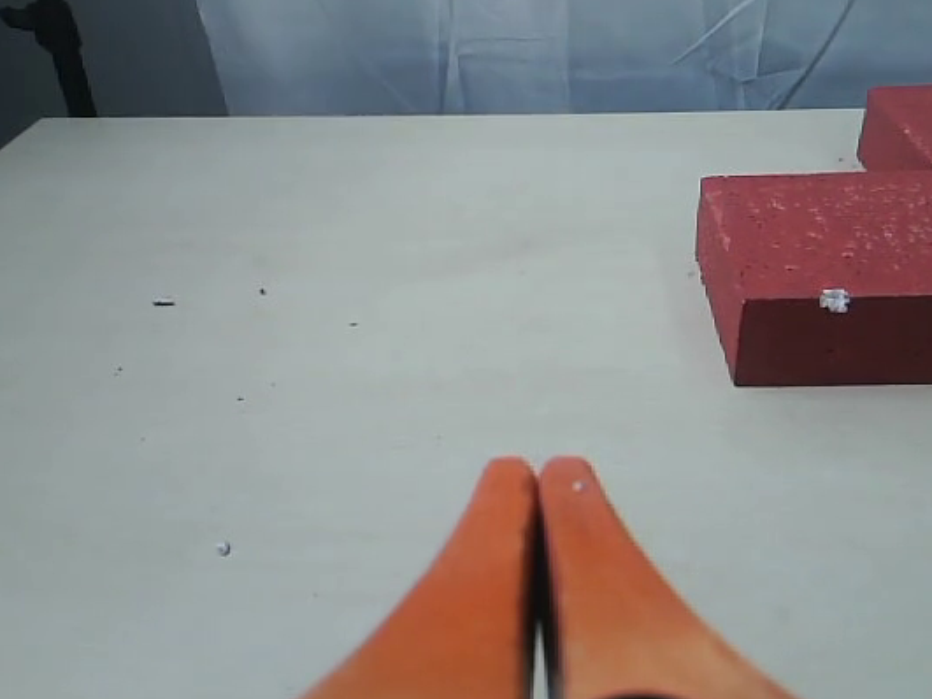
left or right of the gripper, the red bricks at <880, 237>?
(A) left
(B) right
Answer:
B
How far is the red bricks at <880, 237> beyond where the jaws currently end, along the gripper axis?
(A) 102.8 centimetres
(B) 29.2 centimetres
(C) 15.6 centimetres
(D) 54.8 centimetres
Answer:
B
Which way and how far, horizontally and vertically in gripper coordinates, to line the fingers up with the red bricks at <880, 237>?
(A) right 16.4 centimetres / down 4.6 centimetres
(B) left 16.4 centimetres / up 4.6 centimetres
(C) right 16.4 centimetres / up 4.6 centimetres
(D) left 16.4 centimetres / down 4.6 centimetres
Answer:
A
